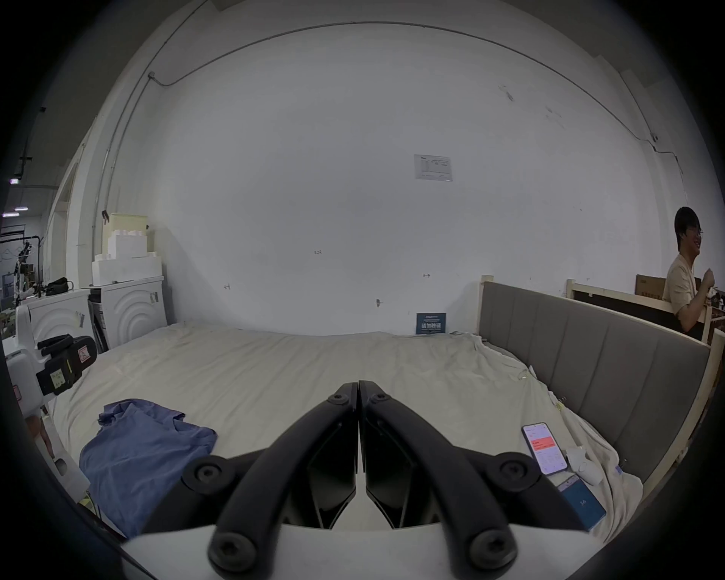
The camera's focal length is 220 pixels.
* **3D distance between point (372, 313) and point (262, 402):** 78.3 cm
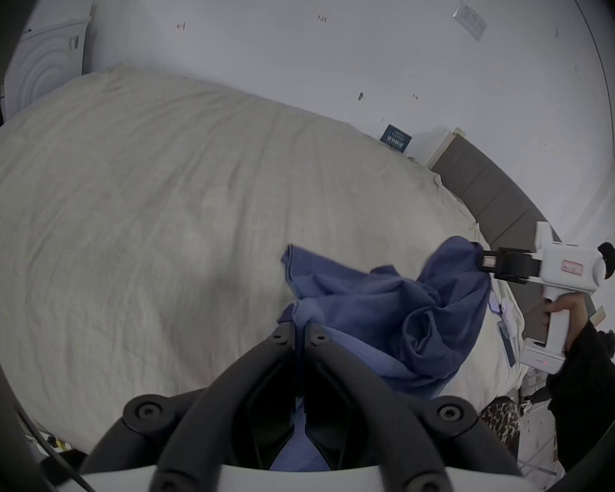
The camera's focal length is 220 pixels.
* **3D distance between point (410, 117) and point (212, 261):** 123.1 cm
